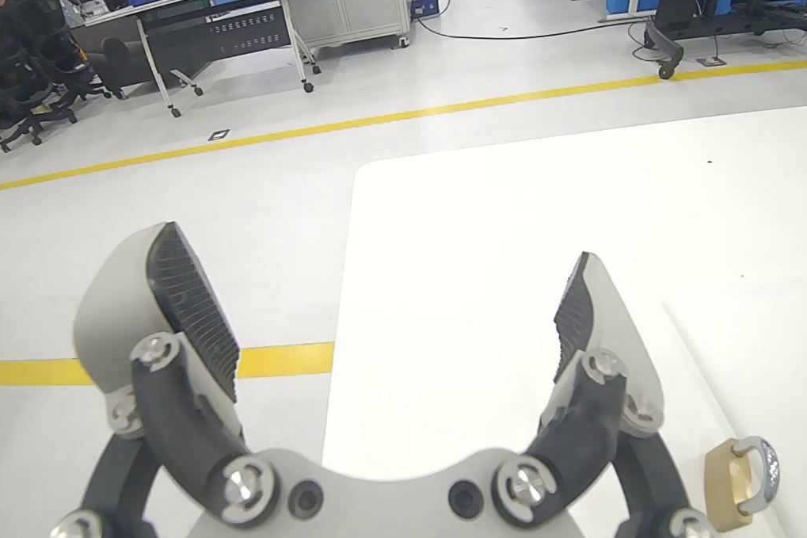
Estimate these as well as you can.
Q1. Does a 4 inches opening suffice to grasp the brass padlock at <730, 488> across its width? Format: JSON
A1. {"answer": true}

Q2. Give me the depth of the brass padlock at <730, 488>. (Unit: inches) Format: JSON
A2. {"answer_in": 7.6}

